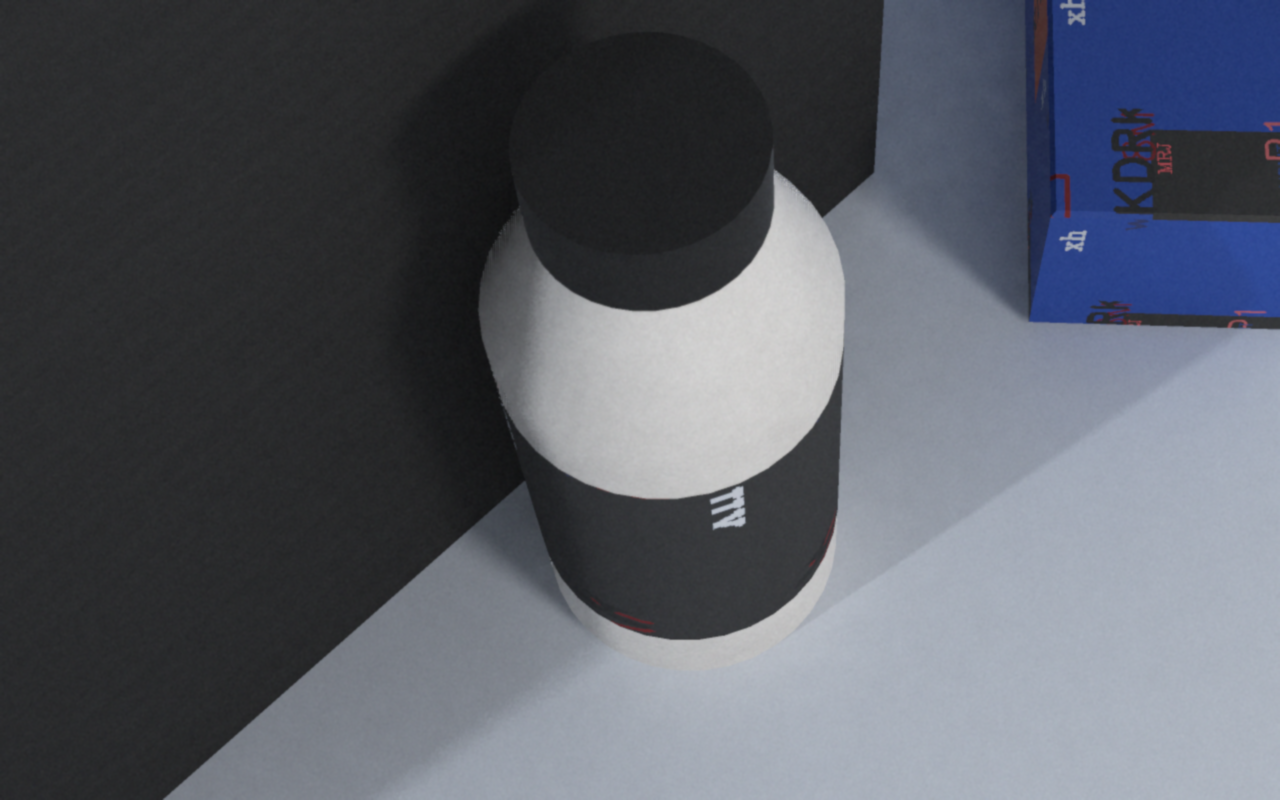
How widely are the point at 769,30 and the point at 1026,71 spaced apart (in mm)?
88

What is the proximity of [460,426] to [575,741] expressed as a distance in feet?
0.18

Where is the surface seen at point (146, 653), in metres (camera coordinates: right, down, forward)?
(-0.069, 0.036, 0.284)

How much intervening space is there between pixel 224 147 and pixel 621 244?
0.04 meters

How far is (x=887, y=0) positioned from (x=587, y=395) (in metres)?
0.16

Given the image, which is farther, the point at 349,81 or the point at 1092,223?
the point at 1092,223

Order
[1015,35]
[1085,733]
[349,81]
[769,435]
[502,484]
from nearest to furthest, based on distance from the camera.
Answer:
1. [349,81]
2. [769,435]
3. [1085,733]
4. [502,484]
5. [1015,35]

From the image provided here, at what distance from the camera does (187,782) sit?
0.32m

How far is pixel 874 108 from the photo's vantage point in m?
0.34

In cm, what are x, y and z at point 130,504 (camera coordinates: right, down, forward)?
(-6.4, 1.3, 25.4)

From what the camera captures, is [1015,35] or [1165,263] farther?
[1015,35]

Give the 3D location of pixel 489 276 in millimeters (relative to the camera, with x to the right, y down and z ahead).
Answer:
(-19, -16, 259)

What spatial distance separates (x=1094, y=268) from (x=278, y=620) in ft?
0.46

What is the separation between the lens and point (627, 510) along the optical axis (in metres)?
0.27

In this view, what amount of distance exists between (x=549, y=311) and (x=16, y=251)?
0.210 feet

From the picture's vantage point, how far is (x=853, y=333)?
34.7cm

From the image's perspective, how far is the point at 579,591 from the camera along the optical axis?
0.31m

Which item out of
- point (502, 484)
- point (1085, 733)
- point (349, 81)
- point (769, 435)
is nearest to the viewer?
point (349, 81)

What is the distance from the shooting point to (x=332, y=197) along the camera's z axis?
241mm

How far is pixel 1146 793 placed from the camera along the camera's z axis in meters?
0.31

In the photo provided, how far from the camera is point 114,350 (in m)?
0.23

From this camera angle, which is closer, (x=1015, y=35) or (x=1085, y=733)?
(x=1085, y=733)

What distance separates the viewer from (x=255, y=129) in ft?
0.73
